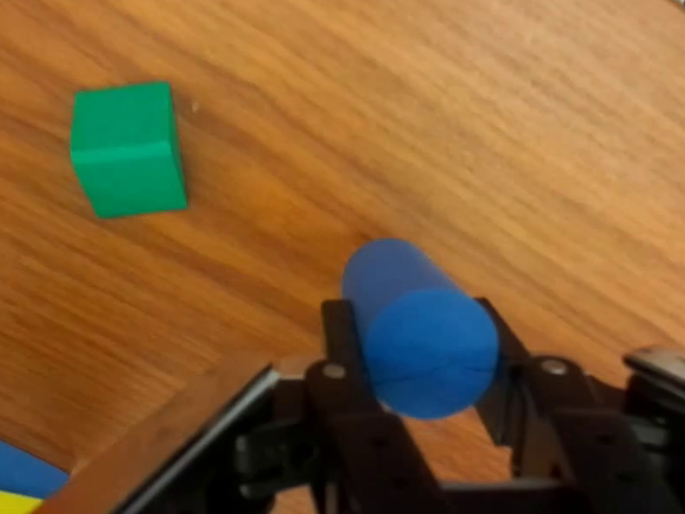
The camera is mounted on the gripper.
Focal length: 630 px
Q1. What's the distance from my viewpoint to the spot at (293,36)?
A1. About 20.9 cm

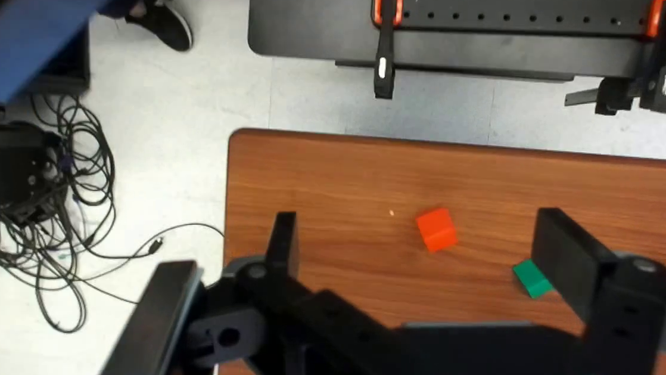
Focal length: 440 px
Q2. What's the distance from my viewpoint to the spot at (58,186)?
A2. About 140.6 cm

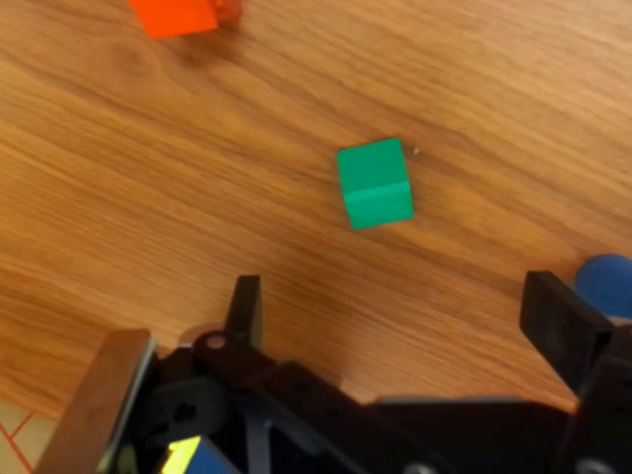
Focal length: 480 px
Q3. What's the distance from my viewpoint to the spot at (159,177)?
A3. About 25.3 cm

